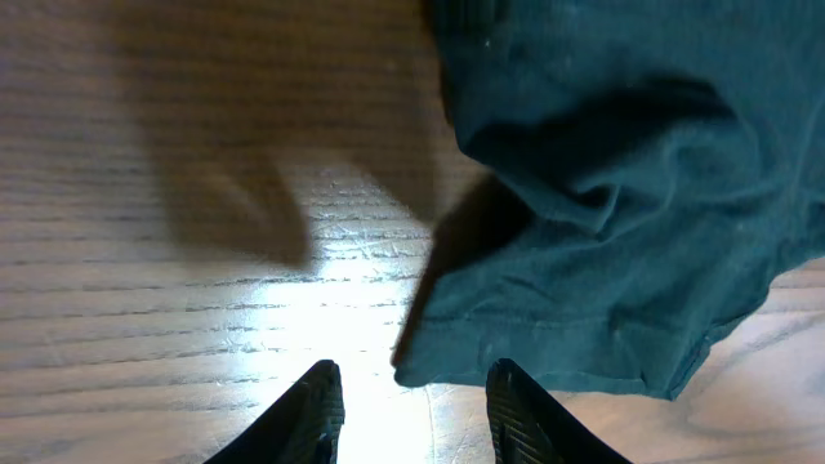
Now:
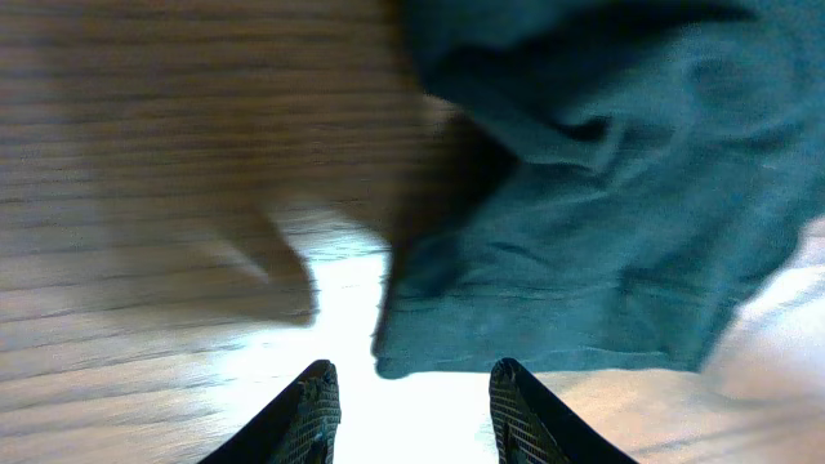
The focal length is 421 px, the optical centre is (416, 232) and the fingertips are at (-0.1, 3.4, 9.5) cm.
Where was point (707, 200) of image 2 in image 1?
[687, 253]
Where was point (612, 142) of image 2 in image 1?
[610, 205]
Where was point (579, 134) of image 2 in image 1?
[584, 200]
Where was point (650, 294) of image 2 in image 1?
[634, 329]
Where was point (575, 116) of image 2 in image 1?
[581, 186]
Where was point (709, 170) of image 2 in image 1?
[691, 228]
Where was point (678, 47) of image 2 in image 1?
[668, 135]
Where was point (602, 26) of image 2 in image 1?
[611, 111]
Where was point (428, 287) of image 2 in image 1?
[449, 310]
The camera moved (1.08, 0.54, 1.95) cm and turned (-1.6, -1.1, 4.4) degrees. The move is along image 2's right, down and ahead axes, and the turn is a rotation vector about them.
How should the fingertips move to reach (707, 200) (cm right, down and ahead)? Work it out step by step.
In image 1: (687, 253)
Lens distortion: small
With the camera's turn undone = (687, 253) rotated by (1.6, 1.1, -4.4) degrees = (699, 220)
Parallax in y = 220 - 200 = 20 px
Pixels from centre = 220 - 232 = -12 px
Depth = (focal length * move down - pixels from centre * move ahead) / parallax = (421 * 0.54 - (-12) * 1.95) / 20 = (227.34 - (-23.4)) / 20 = 250.74 / 20 = 12.5 cm
Right of the camera = (x - centre x) * depth / focal length = (707 - 416) * 12.5 / 421 = 8.6 cm
Down from the camera = (y - centre y) * depth / focal length = (200 - 232) * 12.5 / 421 = -1.0 cm
Offset = (right, down, depth) - fingertips = (8.6, -1.0, 12.5) - (-0.1, 3.4, 9.5) = (8.7, -4.4, 3.0) cm
Is that point where the fingertips would close? no
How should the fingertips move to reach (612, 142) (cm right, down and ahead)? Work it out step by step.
In image 1: (610, 205)
Lens distortion: small
With the camera's turn undone = (610, 205) rotated by (1.6, 1.1, -4.4) degrees = (617, 178)
Parallax in y = 178 - 142 = 36 px
Pixels from centre = 178 - 232 = -54 px
Depth = (focal length * move down - pixels from centre * move ahead) / parallax = (421 * 0.54 - (-54) * 1.95) / 36 = (227.34 - (-105.3)) / 36 = 332.64 / 36 = 9.2 cm
Right of the camera = (x - centre x) * depth / focal length = (612 - 416) * 9.2 / 421 = 4.3 cm
Down from the camera = (y - centre y) * depth / focal length = (142 - 232) * 9.2 / 421 = -2.0 cm
Offset = (right, down, depth) - fingertips = (4.3, -2.0, 9.2) - (-0.1, 3.4, 9.5) = (4.4, -5.4, -0.3) cm
Is that point where the fingertips would close? no
